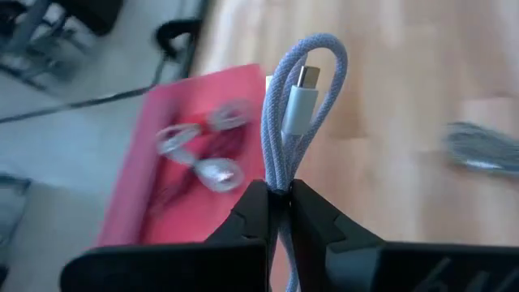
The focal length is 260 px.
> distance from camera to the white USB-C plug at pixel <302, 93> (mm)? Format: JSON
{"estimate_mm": 94}
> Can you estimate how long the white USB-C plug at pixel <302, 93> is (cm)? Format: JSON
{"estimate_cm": 2.6}
